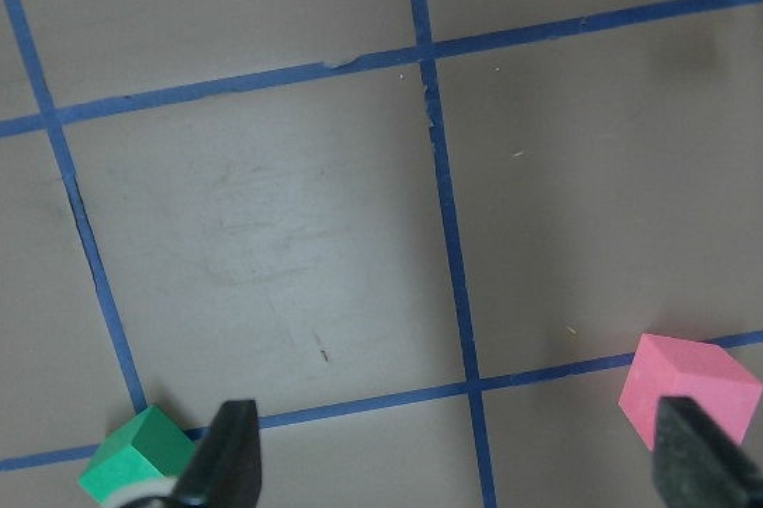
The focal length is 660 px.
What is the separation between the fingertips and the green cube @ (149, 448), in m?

Distance is 0.349 m.

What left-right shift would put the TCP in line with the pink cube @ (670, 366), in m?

Maybe 0.154 m right.

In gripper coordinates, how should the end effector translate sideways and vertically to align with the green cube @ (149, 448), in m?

The gripper should go 0.191 m left and 0.150 m down.

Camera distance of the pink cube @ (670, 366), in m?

I'd say 0.430 m.

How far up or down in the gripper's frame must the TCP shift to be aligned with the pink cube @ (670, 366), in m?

In the gripper's own frame, the vertical correction needed to align with the pink cube @ (670, 366) is 0.093 m down.

